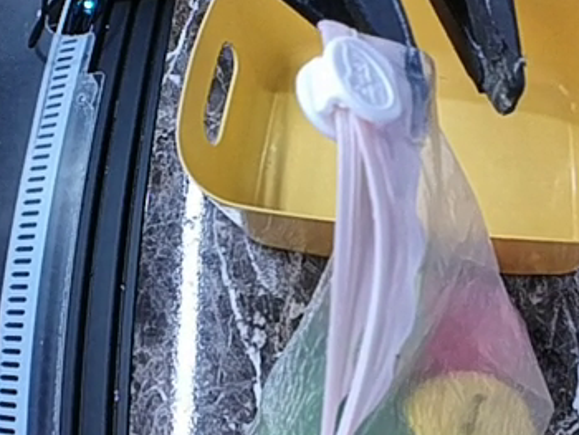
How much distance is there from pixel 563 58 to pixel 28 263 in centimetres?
47.5

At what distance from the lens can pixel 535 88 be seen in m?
0.439

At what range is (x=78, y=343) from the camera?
0.419 m

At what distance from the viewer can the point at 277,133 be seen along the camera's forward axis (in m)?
0.456

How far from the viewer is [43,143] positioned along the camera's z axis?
19.22 inches

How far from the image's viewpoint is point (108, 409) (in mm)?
398

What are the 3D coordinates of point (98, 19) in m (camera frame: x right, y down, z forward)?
(-0.198, -0.203, 0.539)

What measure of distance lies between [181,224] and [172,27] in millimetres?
205

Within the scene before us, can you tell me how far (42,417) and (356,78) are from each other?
41.2cm

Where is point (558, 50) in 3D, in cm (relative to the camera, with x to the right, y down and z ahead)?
(21.7, -13.7, 41.2)

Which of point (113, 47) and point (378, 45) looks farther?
point (113, 47)

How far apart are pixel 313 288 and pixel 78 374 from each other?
0.642 feet

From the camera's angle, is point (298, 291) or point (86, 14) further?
point (86, 14)

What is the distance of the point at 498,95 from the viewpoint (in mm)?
107

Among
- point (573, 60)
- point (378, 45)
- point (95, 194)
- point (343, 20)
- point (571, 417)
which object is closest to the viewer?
point (378, 45)

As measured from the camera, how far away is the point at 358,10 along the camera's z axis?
0.335 feet

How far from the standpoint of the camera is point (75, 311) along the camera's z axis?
0.426m

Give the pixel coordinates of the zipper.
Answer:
[358, 320]
